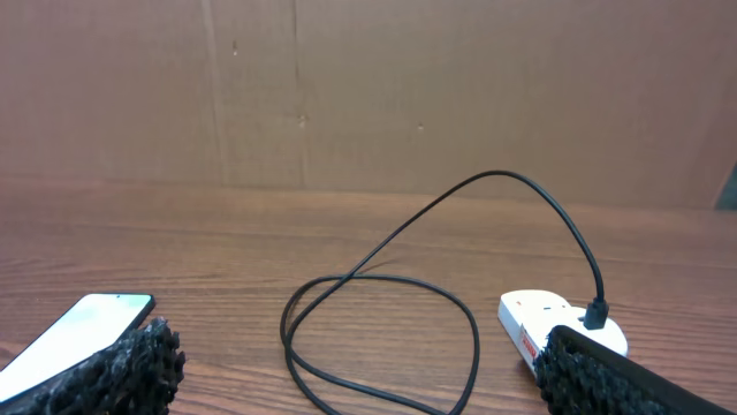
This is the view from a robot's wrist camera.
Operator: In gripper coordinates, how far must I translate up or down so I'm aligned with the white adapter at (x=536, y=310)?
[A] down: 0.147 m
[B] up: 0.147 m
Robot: [A]
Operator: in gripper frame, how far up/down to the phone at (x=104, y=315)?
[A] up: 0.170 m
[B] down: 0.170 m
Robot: [B]
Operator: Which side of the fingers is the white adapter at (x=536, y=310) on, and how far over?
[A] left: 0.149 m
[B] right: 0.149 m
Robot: [B]
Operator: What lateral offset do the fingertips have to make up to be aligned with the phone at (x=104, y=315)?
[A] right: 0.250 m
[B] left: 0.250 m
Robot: [B]
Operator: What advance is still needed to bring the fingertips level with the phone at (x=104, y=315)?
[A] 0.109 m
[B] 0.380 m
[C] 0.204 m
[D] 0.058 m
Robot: [C]
